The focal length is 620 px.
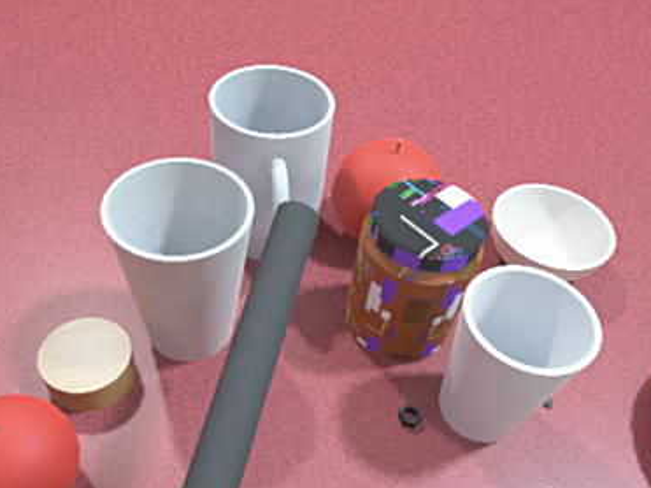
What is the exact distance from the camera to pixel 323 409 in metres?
0.39

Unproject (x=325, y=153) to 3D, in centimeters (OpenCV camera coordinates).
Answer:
(-0.1, -6.1, 43.1)

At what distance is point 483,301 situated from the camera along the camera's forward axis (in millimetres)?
364

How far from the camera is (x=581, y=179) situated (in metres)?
0.58

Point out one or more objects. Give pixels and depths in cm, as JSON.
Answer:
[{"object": "cup", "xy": [181, 225], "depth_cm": 39.5}, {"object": "jar", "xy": [414, 267], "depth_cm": 35.3}, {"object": "bowl", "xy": [551, 232], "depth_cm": 51.4}]

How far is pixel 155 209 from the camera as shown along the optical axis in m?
0.38

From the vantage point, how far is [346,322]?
1.431 ft

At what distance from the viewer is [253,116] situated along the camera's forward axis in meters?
0.47

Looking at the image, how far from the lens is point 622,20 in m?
0.81

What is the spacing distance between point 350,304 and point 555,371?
0.485ft

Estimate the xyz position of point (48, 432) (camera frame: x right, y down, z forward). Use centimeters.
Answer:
(-13.9, 9.4, 29.7)

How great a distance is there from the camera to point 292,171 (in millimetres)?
413
